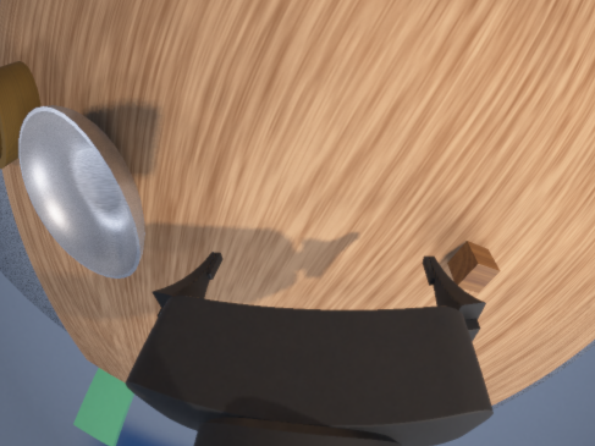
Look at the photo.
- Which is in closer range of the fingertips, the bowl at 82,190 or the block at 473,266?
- the block
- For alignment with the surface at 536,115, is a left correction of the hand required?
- no
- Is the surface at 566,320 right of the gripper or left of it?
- right
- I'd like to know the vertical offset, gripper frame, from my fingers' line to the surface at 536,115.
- 71 millimeters up
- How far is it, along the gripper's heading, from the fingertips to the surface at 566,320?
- 58 millimeters
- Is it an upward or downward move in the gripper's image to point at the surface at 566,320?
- down
